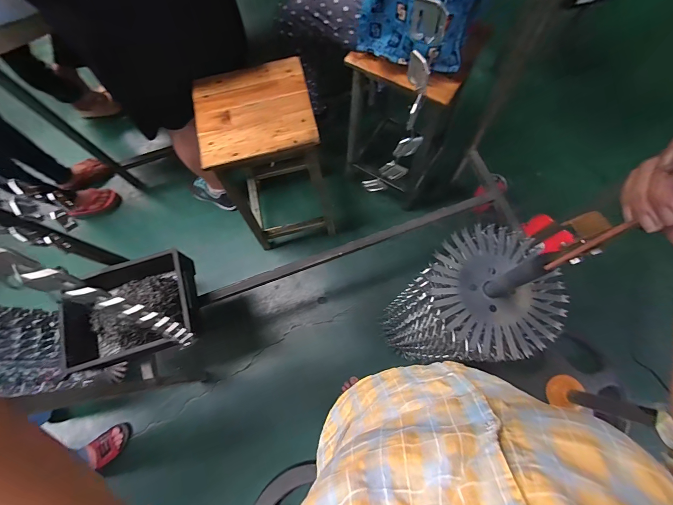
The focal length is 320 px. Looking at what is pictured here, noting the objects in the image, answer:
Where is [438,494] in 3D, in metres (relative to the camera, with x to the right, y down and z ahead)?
(0.066, 0.156, 0.209)

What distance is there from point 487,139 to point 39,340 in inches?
71.20

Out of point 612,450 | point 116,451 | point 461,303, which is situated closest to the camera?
point 612,450

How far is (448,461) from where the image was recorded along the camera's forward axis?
0.750ft

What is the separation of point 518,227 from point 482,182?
0.181 m

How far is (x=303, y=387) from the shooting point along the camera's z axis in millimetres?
1206

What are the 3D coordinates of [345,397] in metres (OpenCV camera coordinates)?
(0.014, 0.226, 0.506)

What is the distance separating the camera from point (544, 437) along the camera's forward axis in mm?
231

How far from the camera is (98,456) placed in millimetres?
1130

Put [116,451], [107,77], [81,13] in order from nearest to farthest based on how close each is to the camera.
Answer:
1. [81,13]
2. [107,77]
3. [116,451]

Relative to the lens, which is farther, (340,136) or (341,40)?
(340,136)

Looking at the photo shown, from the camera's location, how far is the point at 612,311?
4.243 ft

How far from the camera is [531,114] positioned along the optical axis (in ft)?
4.484

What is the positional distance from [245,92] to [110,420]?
126.7cm

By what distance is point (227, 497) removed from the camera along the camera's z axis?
1.072m

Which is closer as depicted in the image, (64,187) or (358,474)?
(358,474)

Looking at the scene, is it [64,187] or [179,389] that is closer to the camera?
[179,389]

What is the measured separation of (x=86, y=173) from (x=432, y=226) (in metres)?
1.565

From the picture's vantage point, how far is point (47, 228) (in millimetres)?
478

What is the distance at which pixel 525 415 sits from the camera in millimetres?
255

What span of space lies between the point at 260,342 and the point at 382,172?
98.1 centimetres

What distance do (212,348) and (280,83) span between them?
98.3 centimetres

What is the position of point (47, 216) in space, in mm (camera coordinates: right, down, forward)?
(-427, -53, 479)
